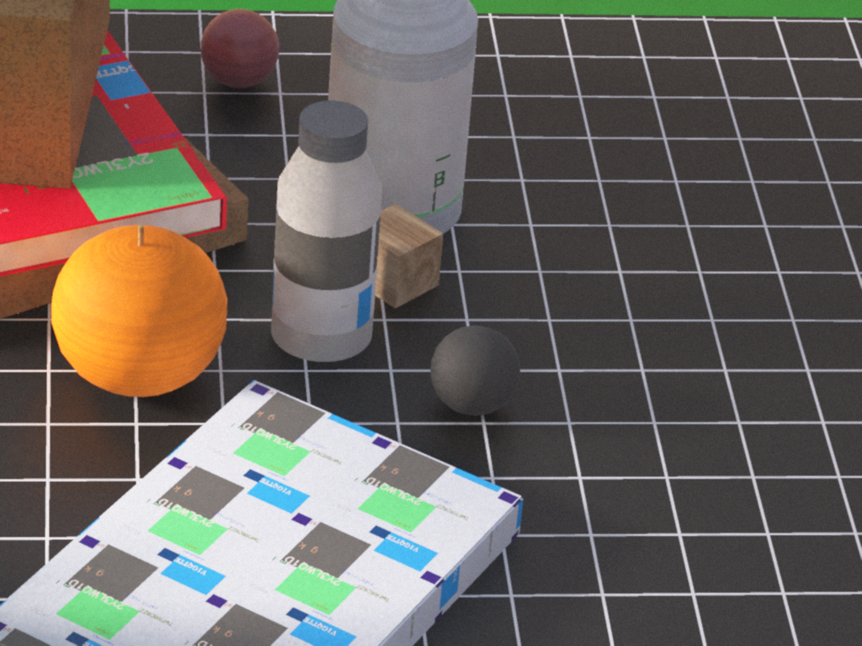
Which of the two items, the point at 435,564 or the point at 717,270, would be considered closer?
the point at 435,564

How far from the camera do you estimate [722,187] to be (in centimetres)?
161.7

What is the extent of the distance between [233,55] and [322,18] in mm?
100

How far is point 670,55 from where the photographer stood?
5.624ft

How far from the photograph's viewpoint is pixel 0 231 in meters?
1.471

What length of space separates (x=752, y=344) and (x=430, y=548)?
235 millimetres

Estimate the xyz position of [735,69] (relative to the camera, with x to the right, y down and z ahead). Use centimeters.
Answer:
(15.9, -13.2, 170.7)

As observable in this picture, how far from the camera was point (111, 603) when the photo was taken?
1311 millimetres

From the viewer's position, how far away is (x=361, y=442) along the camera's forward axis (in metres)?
1.405

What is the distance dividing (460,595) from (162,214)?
253 mm

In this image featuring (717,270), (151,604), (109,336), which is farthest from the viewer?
(717,270)

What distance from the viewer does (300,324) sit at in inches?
57.94

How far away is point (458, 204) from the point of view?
157.2 centimetres

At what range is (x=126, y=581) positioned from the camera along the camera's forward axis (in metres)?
1.323

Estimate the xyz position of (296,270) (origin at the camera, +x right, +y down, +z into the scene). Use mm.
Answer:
(-60, -23, 1456)

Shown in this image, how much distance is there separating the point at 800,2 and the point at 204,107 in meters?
1.660

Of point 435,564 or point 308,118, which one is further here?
point 308,118
